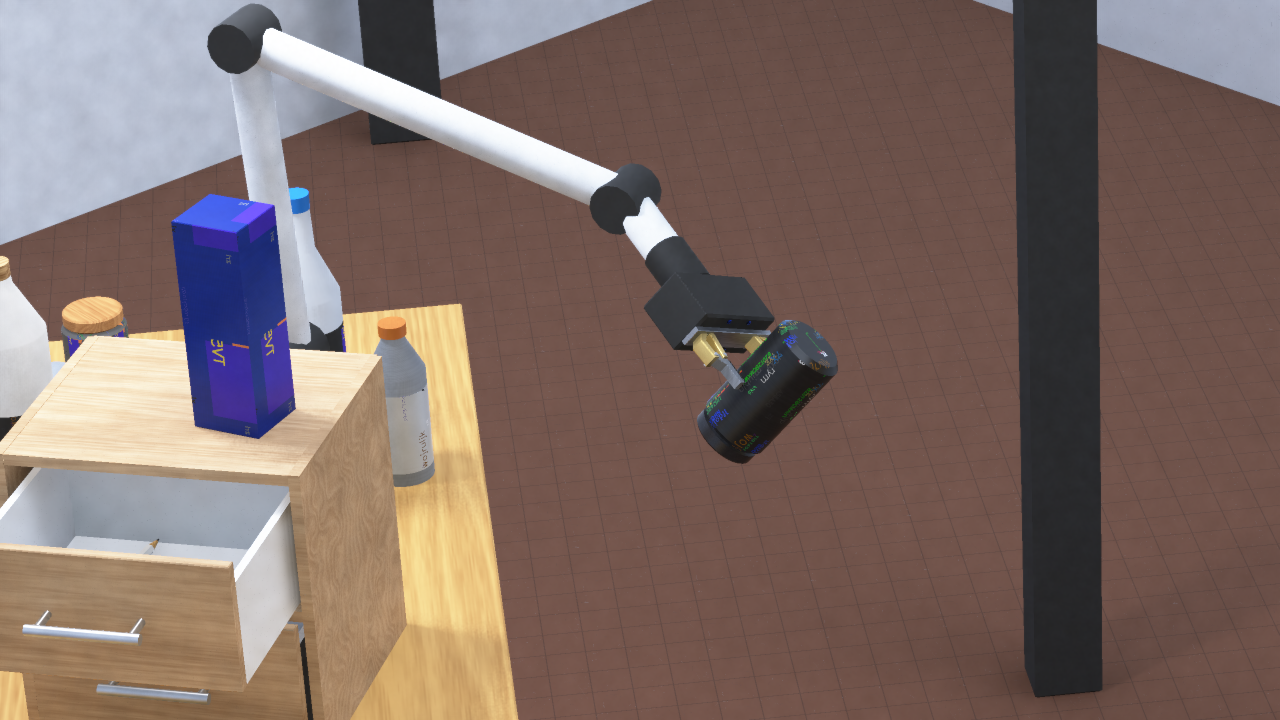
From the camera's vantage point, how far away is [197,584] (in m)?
3.743

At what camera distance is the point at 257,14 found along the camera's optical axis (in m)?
4.174

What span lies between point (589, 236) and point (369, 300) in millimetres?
416

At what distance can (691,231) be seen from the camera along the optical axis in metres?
7.082

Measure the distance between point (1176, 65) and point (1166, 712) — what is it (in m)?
2.218

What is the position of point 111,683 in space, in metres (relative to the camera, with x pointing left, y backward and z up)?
(0.499, -3.960, -0.306)

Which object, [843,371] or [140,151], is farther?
[140,151]

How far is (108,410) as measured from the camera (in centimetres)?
398.7

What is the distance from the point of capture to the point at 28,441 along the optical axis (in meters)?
3.938

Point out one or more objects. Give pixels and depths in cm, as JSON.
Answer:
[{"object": "bottle", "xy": [405, 405], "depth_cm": 441.2}]

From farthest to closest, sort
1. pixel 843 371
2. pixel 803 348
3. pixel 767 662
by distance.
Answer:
1. pixel 843 371
2. pixel 767 662
3. pixel 803 348

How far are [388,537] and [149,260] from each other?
120.53 inches

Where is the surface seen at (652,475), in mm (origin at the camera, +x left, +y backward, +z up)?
(-19, -6308, -174)

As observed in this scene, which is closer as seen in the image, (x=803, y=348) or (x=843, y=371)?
(x=803, y=348)

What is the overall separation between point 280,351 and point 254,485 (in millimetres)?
144

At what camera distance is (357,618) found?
403.7 centimetres

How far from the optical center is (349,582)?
4.006 metres

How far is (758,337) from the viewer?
415.4 cm
